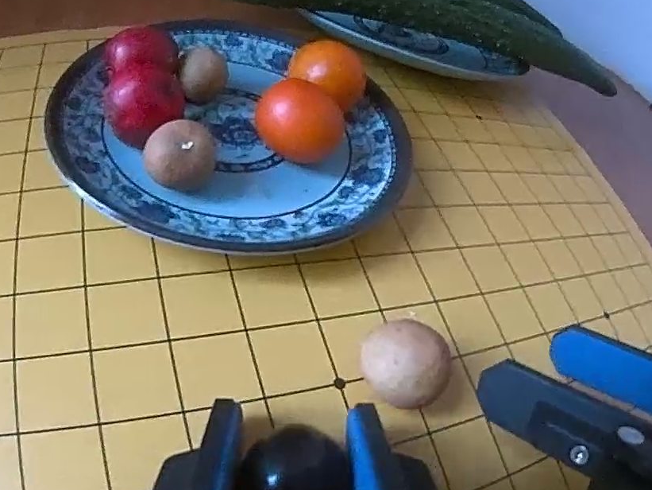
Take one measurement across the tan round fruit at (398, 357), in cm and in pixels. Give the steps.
Physical size ~ 2.7 cm
Endpoints: (369, 332), (440, 393)
Size in the image = sqrt((440 - 369)**2 + (393 - 332)**2) = 94 px
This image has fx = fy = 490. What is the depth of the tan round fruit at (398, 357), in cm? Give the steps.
Depth = focal length * physical size / size in the image = 490 * 2.7 / 94 = 14.1 cm
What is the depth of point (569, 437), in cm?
10.0
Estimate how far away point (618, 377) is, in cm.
13.6
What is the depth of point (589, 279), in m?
0.203
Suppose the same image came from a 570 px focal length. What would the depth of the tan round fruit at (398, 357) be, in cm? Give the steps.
Depth = focal length * physical size / size in the image = 570 * 2.7 / 94 = 16.4 cm
